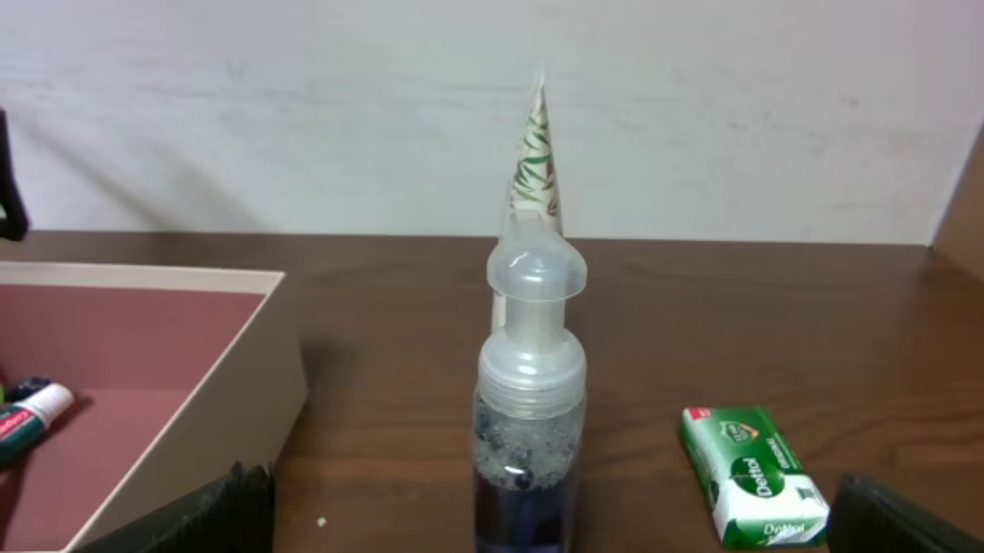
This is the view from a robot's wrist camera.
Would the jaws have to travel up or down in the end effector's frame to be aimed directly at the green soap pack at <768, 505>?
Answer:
Down.
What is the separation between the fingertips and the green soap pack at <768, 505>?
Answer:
226 millimeters.
